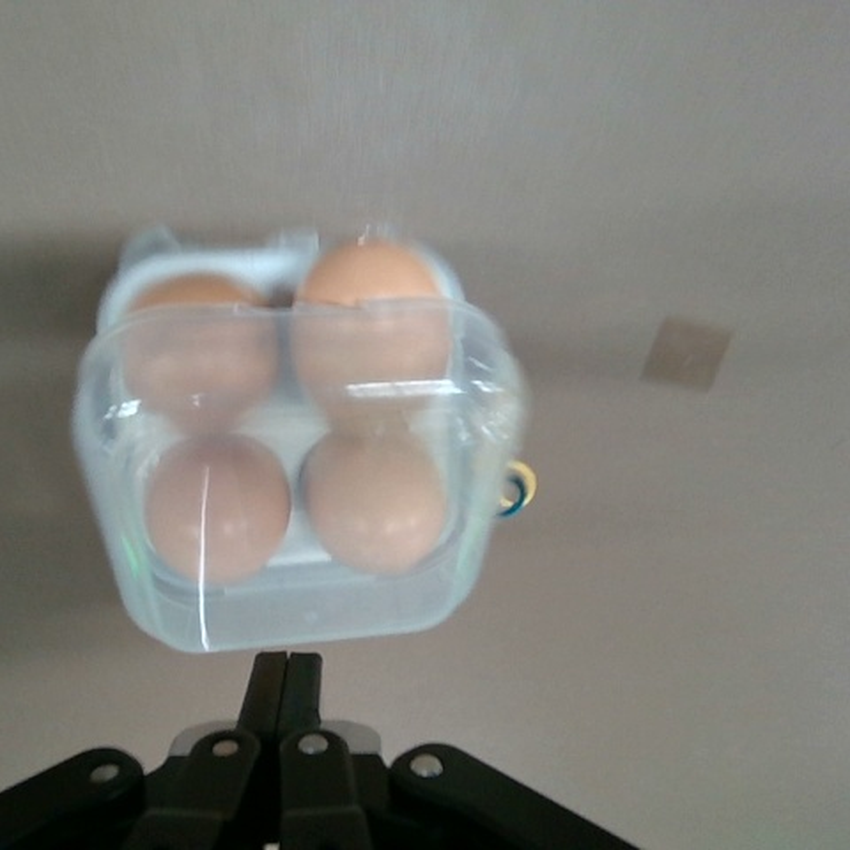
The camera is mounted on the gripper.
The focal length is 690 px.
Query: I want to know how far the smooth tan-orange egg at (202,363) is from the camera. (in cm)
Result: I'd estimate 17.0 cm.
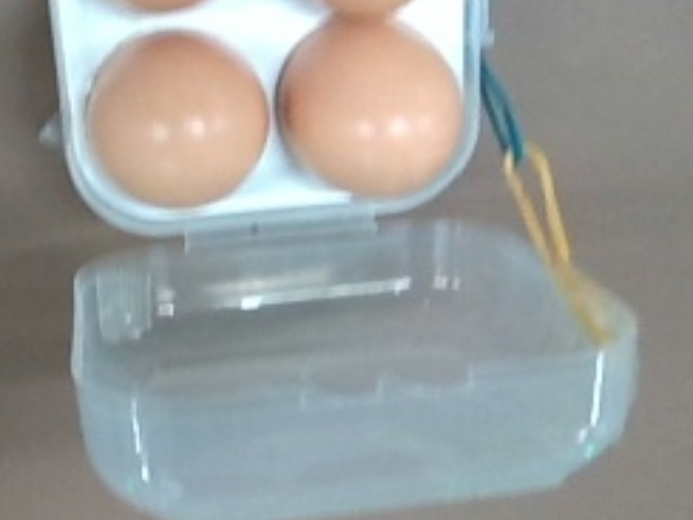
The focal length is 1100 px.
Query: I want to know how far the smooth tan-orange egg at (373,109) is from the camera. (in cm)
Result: I'd estimate 24.6 cm.
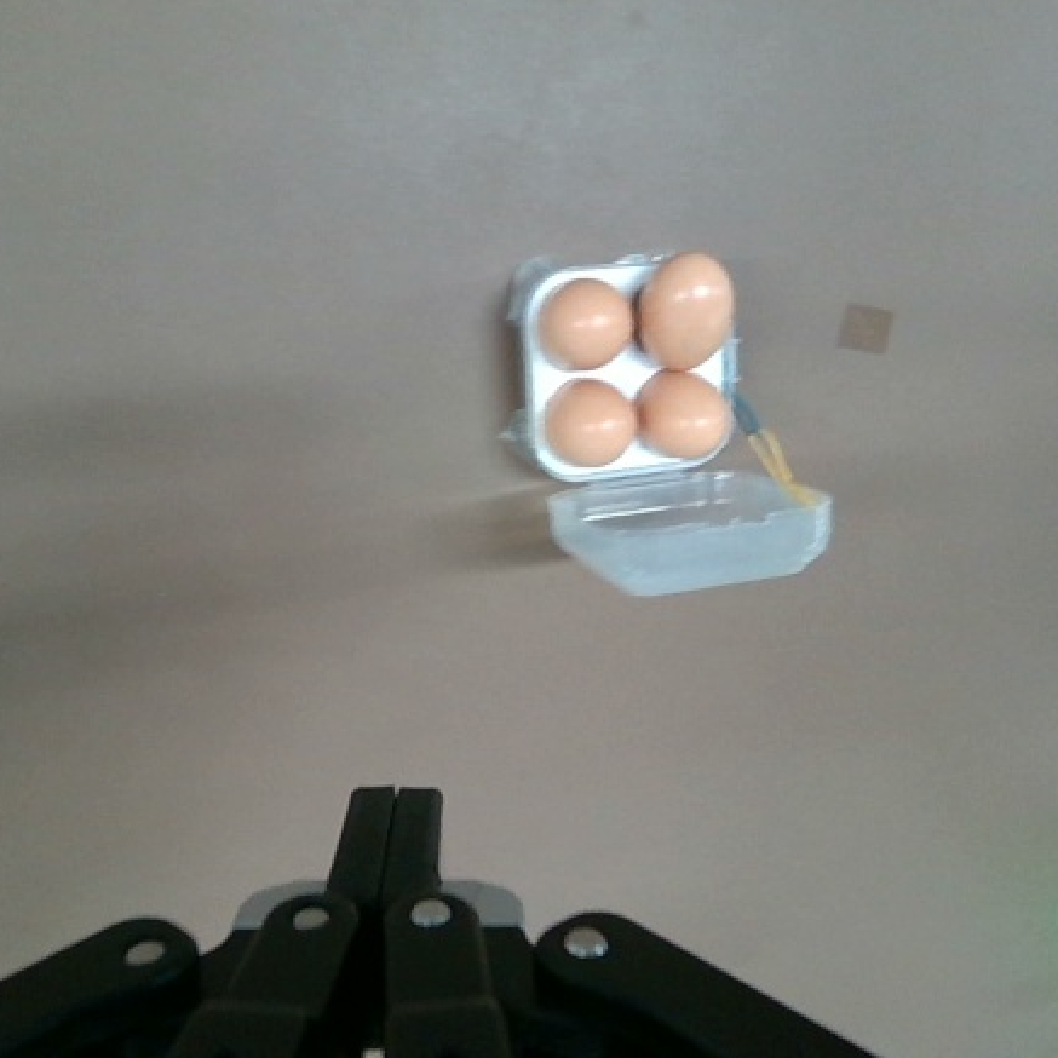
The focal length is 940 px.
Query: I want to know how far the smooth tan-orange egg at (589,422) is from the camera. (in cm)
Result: I'd estimate 42.3 cm.
